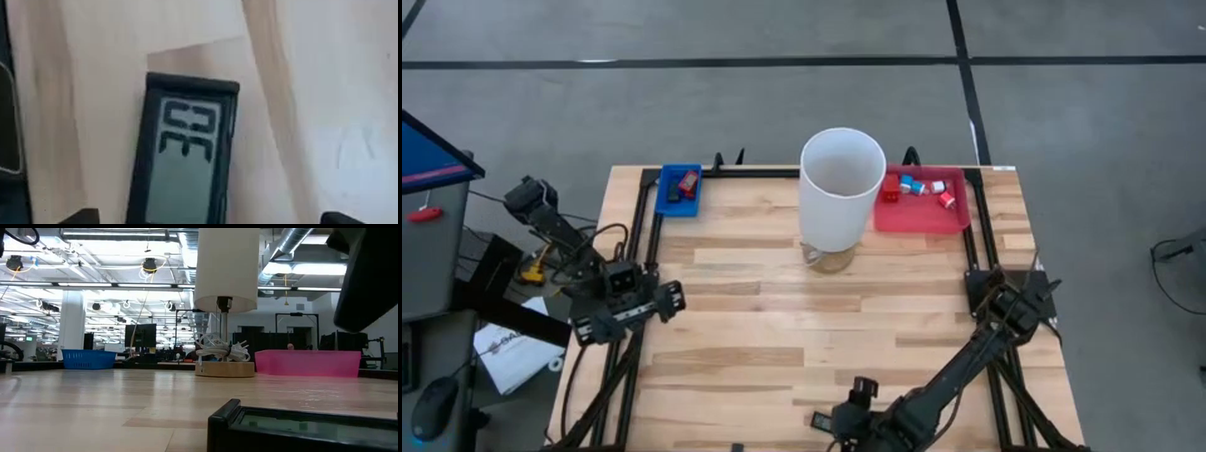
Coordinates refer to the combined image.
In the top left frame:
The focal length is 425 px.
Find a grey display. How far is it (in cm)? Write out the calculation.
Pixel: (183, 163)
Endpoints: (135, 157), (228, 168)
Apparent size = √((228 − 135)² + (168 − 157)²) = 94 px
Actual size ≈ 3.5 cm
Distance = focal length × actual size ÷ apparent size = 425 × 3.5 ÷ 94 = 15.8 cm
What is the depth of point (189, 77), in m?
0.163
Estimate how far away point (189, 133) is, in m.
0.161
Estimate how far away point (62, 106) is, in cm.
17.5
